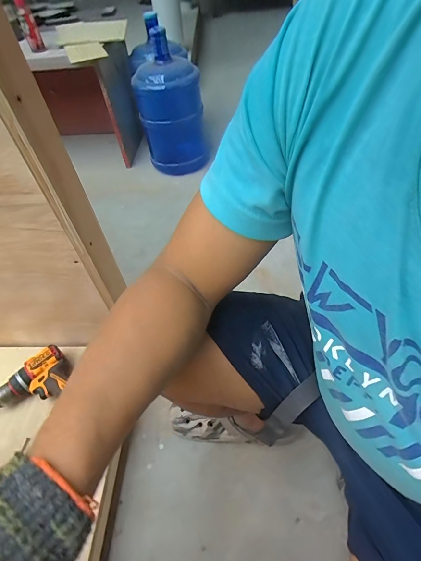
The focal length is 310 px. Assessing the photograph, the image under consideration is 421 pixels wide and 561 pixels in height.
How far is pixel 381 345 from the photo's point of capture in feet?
0.693

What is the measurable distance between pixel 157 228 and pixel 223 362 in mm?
934

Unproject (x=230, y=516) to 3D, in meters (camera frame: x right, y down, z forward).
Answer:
(0.038, 0.445, 0.590)

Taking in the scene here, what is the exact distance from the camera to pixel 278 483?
614 mm

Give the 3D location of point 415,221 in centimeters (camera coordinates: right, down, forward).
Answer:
(10.2, -2.9, 15.5)

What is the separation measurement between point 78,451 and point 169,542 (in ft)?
1.676

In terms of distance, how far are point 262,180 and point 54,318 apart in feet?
1.954

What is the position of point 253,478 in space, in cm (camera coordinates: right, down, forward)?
(8.6, 39.6, 62.5)

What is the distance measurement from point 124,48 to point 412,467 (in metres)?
1.881

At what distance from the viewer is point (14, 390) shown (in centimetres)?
64.4

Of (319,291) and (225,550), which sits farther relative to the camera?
(225,550)

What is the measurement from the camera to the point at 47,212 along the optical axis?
456 millimetres

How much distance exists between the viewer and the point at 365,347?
0.744 ft

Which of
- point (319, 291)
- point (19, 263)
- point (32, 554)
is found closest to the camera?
point (32, 554)

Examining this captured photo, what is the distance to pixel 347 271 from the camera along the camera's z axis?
20.4 cm

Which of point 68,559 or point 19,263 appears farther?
point 19,263

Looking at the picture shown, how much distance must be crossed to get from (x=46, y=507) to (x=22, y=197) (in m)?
0.395

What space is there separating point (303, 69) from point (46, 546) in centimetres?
30.9

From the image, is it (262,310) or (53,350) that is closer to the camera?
(262,310)

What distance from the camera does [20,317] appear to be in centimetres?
67.0

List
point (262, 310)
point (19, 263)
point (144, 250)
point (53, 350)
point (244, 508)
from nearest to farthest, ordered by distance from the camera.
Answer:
point (262, 310)
point (19, 263)
point (244, 508)
point (53, 350)
point (144, 250)

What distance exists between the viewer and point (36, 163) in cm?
39.4

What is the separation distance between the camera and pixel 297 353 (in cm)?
39.0
